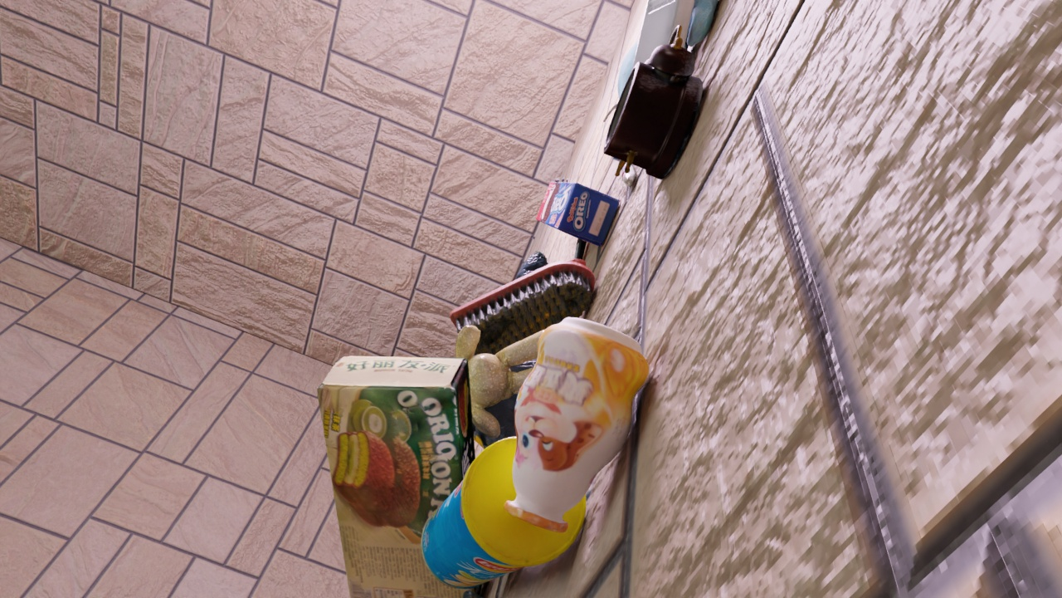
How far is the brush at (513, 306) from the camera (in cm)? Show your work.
Opposite edges: (457, 331), (592, 272)
Real span across the view ≈ 14.7 cm
Span in the image = sqrt((592 - 457)^2 + (331 - 272)^2) = 147 px
Focal length ≈ 760 px
Depth = focal length * real span / span in the image = 760 * 14.7 / 147 = 76.0 cm
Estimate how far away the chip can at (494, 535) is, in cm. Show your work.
Opposite edges: (516, 442), (422, 554)
Real span across the view ≈ 9.9 cm
Span in the image = sqrt((516 - 422)^2 + (554 - 442)^2) = 146 px
Depth = focal length * real span / span in the image = 760 * 9.9 / 146 = 51.5 cm
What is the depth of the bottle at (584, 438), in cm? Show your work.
Opposite edges: (602, 324), (533, 525)
Real span across the view ≈ 11.3 cm
Span in the image = sqrt((602 - 533)^2 + (525 - 324)^2) = 213 px
Depth = focal length * real span / span in the image = 760 * 11.3 / 213 = 40.3 cm
